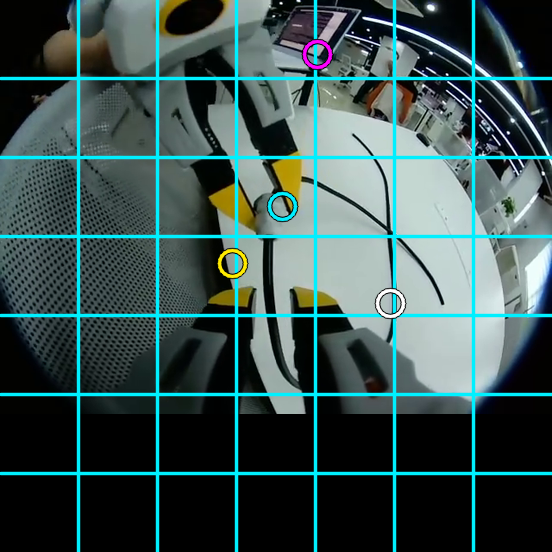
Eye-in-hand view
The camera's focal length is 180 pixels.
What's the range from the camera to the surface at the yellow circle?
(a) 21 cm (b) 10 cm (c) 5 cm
a
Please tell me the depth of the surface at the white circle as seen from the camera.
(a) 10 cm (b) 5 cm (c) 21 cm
c
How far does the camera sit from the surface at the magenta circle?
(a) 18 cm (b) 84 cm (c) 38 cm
c
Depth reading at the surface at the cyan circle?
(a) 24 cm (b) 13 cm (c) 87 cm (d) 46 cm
b
